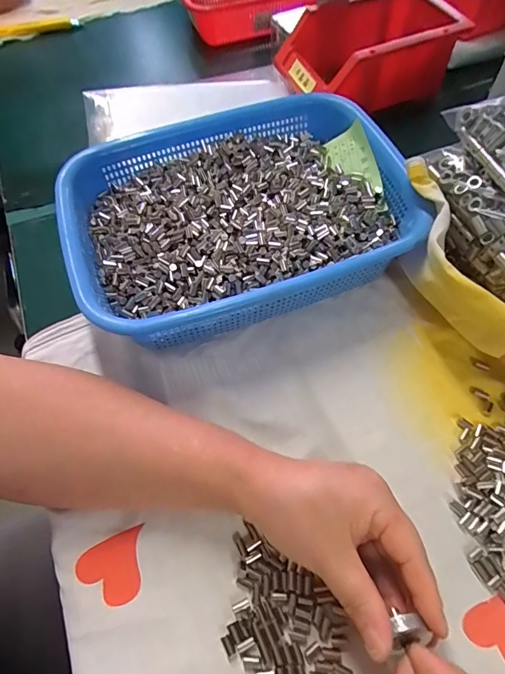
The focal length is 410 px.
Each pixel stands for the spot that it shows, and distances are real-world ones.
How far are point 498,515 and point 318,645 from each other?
0.145 metres

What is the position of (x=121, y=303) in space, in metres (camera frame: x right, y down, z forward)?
(-0.105, -0.027, 0.325)

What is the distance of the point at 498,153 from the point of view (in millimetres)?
278

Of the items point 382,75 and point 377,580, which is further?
point 382,75

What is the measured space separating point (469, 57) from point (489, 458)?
19.42 inches

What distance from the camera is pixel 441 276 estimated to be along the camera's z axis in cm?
28.6

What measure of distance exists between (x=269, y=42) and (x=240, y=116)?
237mm

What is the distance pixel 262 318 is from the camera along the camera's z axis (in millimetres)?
349

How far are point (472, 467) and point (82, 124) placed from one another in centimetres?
55.7

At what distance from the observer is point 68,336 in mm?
350

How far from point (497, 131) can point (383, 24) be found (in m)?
0.312

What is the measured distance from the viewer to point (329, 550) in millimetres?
219

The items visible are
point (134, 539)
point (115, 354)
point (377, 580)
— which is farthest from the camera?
point (115, 354)

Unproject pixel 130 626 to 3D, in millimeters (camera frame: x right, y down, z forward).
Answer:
(-77, 182, 255)

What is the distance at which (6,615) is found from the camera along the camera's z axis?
0.377m

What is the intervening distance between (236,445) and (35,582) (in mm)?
301

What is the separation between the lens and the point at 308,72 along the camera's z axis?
45.8cm

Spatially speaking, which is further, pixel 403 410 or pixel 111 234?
pixel 111 234

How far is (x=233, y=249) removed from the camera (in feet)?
1.078

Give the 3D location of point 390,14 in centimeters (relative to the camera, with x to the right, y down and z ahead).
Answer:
(16.4, -38.4, 48.3)

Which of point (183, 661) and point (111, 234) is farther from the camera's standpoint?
point (111, 234)

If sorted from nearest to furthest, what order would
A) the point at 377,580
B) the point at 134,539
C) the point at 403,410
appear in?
the point at 377,580 → the point at 134,539 → the point at 403,410

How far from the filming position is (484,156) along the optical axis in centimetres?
28.7
